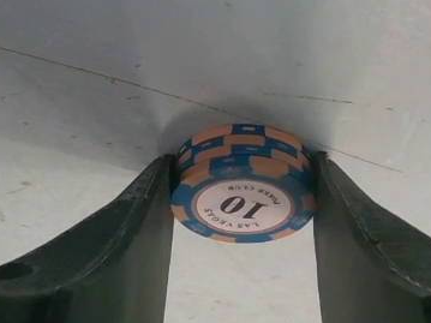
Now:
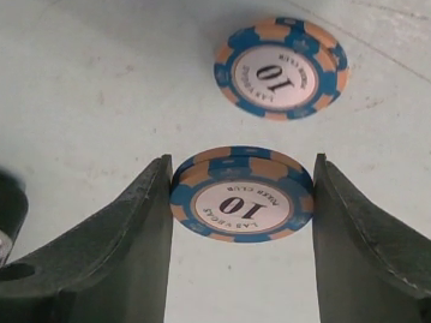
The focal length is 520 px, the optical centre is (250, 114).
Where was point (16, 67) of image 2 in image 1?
out of view
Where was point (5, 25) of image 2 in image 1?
out of view
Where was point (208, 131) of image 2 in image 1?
hidden
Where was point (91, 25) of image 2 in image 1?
out of view
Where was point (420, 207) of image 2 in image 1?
hidden
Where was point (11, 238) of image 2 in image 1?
out of view
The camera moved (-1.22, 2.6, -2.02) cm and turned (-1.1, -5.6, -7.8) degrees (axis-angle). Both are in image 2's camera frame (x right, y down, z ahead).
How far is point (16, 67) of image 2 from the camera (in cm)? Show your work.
In image 1: out of view, so can't triangulate
Depth ≈ 19.5 cm
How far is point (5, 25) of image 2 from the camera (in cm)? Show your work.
In image 1: out of view, so can't triangulate
Depth ≈ 17.9 cm
